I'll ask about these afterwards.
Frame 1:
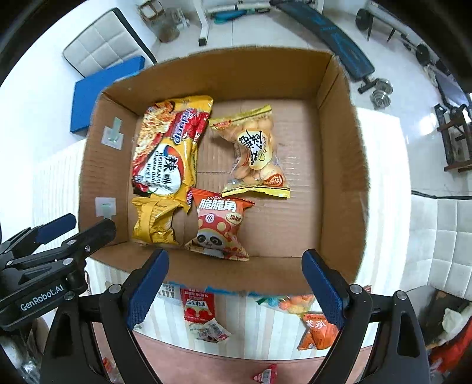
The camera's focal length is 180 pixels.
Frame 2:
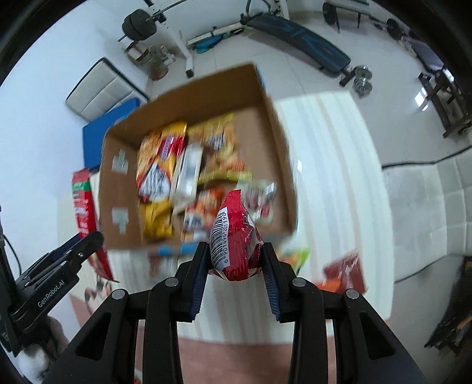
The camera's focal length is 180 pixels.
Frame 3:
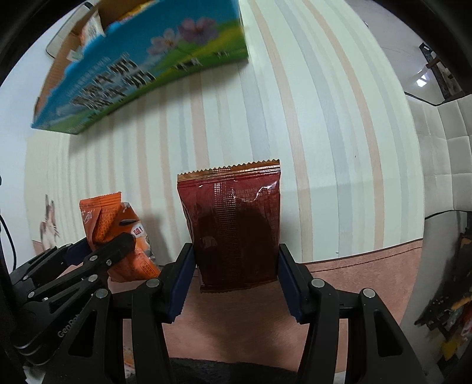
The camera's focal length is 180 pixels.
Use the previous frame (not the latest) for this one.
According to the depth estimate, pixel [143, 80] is one hundred thirty-three centimetres from the camera.
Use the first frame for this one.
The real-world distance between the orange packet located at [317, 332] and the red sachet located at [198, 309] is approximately twenty centimetres.
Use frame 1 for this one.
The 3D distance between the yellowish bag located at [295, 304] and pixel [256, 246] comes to ten centimetres.
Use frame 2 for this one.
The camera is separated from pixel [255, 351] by twenty-seven centimetres.
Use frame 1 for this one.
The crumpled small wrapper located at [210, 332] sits twenty-three centimetres from the camera.
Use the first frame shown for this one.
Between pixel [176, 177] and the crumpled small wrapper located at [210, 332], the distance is twenty-four centimetres.
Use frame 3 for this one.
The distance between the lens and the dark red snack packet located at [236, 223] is eleven centimetres.
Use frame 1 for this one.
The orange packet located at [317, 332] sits twenty-one centimetres from the camera.
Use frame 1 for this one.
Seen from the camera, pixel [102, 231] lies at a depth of eleven centimetres.
